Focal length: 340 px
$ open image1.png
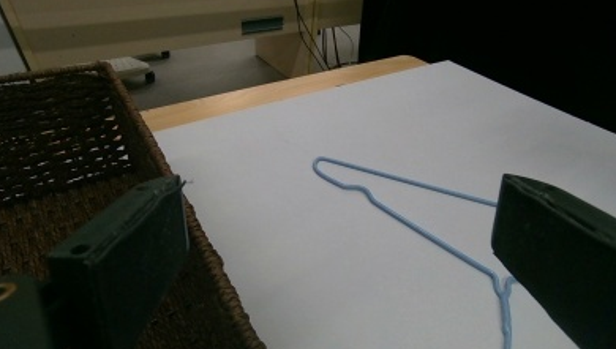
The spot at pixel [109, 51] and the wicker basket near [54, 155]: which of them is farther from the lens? That's the spot at pixel [109, 51].
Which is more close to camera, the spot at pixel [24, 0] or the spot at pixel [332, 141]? The spot at pixel [332, 141], I think.
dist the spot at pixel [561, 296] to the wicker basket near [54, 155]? 37.4 centimeters
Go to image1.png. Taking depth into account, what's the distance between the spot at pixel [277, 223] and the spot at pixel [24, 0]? Looks like 122.8 centimeters.
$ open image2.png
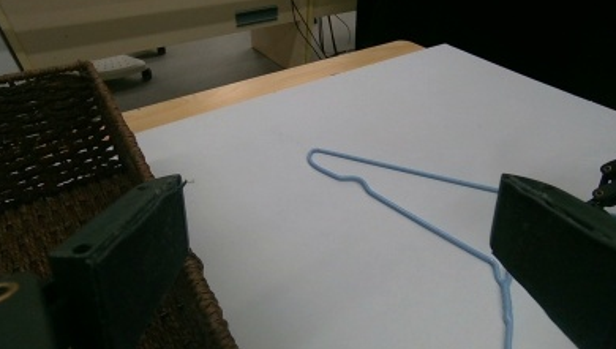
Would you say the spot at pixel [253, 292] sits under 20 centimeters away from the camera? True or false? false
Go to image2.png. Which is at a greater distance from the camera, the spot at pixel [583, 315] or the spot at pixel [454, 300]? The spot at pixel [454, 300], by depth.
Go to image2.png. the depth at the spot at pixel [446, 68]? Around 58.6 centimeters.
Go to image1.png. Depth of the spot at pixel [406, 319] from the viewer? Close to 26.1 centimeters.
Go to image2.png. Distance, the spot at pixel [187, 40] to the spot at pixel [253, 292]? 136.8 centimeters or so.
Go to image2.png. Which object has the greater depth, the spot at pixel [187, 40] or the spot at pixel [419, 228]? That's the spot at pixel [187, 40].
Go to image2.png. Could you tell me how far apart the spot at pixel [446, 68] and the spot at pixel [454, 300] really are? 44.3 centimeters or so.
